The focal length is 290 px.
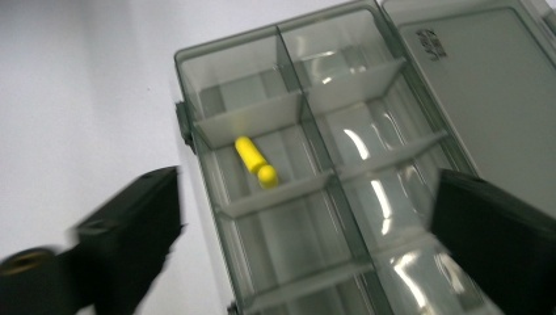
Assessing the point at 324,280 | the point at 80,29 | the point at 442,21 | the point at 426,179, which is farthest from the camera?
the point at 80,29

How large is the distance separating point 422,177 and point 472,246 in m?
0.116

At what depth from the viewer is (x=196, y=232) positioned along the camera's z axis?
17.8 centimetres

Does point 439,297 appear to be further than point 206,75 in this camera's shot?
No

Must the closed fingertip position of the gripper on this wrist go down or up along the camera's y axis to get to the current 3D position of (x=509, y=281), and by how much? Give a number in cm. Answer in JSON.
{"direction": "down", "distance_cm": 2.1}

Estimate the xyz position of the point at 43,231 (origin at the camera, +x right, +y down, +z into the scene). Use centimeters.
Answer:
(-14.9, 4.7, 18.0)

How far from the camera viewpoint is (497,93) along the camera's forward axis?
19.5 centimetres

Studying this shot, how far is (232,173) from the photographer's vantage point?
0.187 m

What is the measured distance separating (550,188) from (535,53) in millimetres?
100

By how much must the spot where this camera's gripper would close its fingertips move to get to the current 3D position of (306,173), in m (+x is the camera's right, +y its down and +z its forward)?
(0.010, 0.004, 0.074)

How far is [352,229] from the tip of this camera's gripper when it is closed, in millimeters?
57

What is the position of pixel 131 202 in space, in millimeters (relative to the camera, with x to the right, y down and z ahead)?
(-35, 11, 69)

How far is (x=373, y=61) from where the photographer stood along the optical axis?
0.208 meters

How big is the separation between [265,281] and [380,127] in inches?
4.87

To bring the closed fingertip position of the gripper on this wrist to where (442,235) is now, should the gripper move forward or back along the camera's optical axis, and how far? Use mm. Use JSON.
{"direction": "back", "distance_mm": 27}

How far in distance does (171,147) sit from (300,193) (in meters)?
0.094

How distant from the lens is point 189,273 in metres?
0.171

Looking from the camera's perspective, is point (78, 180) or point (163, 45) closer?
point (78, 180)

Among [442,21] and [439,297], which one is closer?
[439,297]

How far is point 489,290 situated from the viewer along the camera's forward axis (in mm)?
70

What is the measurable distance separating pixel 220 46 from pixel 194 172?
3.21 inches

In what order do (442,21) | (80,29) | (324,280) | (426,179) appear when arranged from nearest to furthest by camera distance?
(324,280)
(426,179)
(442,21)
(80,29)

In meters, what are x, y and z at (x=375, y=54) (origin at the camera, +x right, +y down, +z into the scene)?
(0.072, -0.076, 0.209)

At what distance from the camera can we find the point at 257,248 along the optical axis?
0.173 metres

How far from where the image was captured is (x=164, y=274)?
0.171 meters

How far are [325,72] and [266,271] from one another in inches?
5.56

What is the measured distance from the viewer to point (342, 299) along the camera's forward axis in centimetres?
16.4
